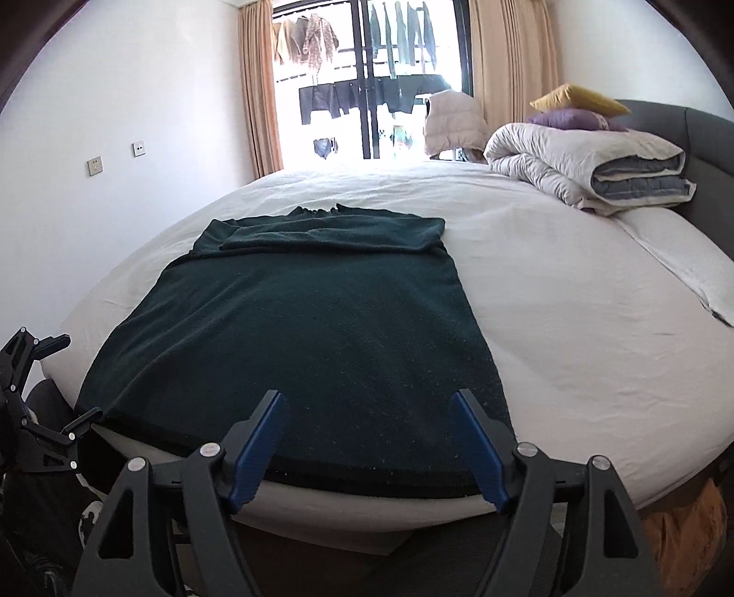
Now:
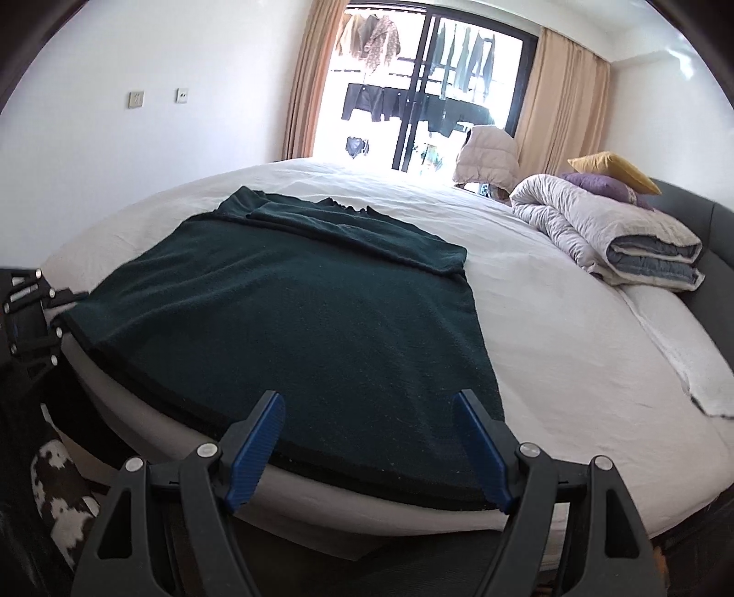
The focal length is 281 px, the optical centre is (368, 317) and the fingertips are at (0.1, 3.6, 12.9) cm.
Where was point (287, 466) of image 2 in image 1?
[283, 479]
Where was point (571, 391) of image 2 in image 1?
[578, 338]
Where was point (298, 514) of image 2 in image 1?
[305, 523]
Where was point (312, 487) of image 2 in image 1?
[311, 495]
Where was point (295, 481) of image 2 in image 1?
[294, 492]
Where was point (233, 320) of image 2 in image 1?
[218, 352]
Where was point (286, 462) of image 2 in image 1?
[282, 476]
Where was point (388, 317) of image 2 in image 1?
[365, 310]
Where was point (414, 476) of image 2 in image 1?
[407, 468]
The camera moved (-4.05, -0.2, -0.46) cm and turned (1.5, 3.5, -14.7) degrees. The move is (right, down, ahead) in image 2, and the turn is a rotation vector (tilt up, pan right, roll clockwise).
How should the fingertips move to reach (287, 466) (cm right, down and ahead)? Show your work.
Same point in image 1: (283, 479)
Lens distortion: too large to triangulate
Estimated depth ≈ 15.5 cm
Right of the camera ≈ -5.1 cm
Down from the camera ≈ 9.4 cm
Offset = (right, down, depth) − fingertips = (-5.1, 9.4, 15.5) − (0.1, 3.6, 12.9) = (-5.2, 5.8, 2.6) cm
Would closing now pinch that exact spot? no
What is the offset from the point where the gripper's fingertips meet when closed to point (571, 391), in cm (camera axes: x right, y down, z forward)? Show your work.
Same point in image 1: (578, 338)
Lens distortion: too large to triangulate
Estimated depth ≈ 25.4 cm
Right of the camera ≈ 23.5 cm
Down from the camera ≈ 8.5 cm
Offset = (right, down, depth) − fingertips = (23.5, 8.5, 25.4) − (0.1, 3.6, 12.9) = (23.4, 4.9, 12.5) cm
Would closing now pinch that exact spot? no
